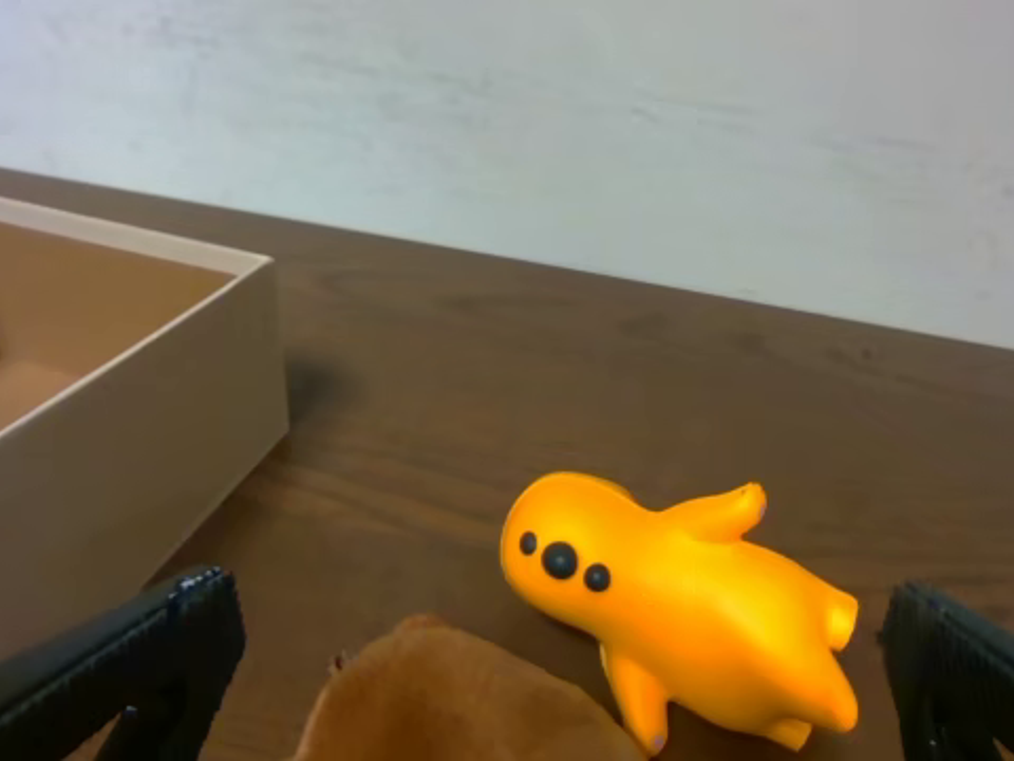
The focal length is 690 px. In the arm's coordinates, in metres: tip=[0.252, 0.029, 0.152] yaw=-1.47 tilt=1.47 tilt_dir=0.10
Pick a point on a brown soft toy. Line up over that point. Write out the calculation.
Brown soft toy: pixel (438, 698)
Spot straight below the gripper: below the picture
Offset right in the picture ≈ -0.025 m
Offset up in the picture ≈ 0.057 m
Picture right, in the arm's axes = (cos(yaw), sin(yaw)) = (cos(-1.47), sin(-1.47)) = (0.101, -0.995)
Picture up, in the arm's axes = (-sin(yaw), cos(yaw)) = (0.995, 0.101)
Move = offset right × picture right + offset up × picture up = -0.025 × (0.101, -0.995) + 0.057 × (0.995, 0.101) = (0.054, 0.031) m
New position = tip + move = (0.252, 0.029) + (0.054, 0.031) = (0.306, 0.060) m
Distance to move = √(0.054² + 0.031²) = 0.062 m
Lined up before moving (within 0.02 m)? 0.062 ≥ 0.02, so no
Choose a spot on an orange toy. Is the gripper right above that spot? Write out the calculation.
Orange toy: pixel (715, 620)
Spot straight below the gripper: below the picture
Offset right in the picture ≈ 0.063 m
Offset up in the picture ≈ 0.098 m
Picture right, in the arm's axes = (cos(yaw), sin(yaw)) = (cos(-1.47), sin(-1.47)) = (0.101, -0.995)
Picture up, in the arm's axes = (-sin(yaw), cos(yaw)) = (0.995, 0.101)
Move = offset right × picture right + offset up × picture up = 0.063 × (0.101, -0.995) + 0.098 × (0.995, 0.101) = (0.104, -0.053) m
New position = tip + move = (0.252, 0.029) + (0.104, -0.053) = (0.356, -0.024) m
Distance to move = √(0.104² + (-0.053)²) = 0.117 m
Lined up (within 0.02 m)? 0.117 ≥ 0.02, so no
